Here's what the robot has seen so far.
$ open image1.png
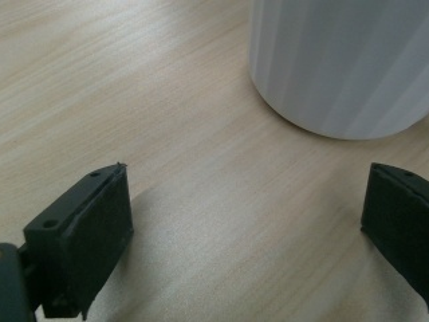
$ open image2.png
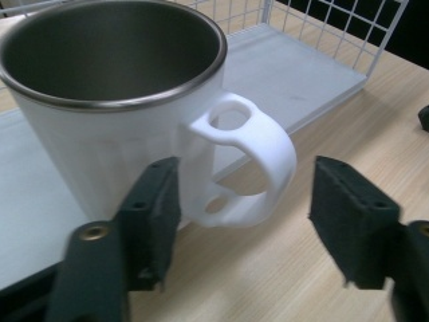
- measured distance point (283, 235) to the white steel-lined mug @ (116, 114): 140mm
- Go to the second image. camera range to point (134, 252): 74mm
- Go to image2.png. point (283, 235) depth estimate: 195mm
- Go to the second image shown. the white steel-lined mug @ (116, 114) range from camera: 101mm
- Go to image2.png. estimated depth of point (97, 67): 153mm
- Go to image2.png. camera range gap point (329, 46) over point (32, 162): 167mm
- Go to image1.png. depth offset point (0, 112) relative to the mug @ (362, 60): 47mm
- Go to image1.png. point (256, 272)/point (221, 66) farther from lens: Point (221, 66)
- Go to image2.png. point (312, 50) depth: 336mm
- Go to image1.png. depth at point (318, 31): 80mm
